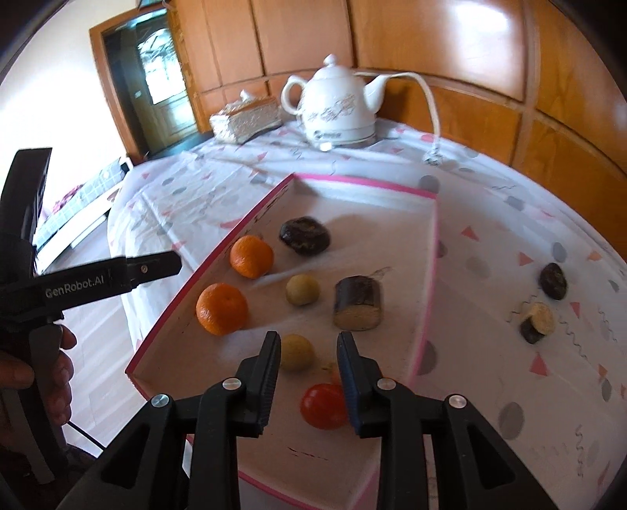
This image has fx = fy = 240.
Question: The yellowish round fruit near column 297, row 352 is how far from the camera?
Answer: 15.1 cm.

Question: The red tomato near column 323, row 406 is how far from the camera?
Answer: 12.3 cm.

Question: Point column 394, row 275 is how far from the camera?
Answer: 20.6 cm.

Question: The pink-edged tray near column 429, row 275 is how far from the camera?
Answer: 17.4 cm.

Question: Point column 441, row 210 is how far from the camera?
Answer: 26.5 cm.

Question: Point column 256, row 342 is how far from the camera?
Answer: 18.1 cm.

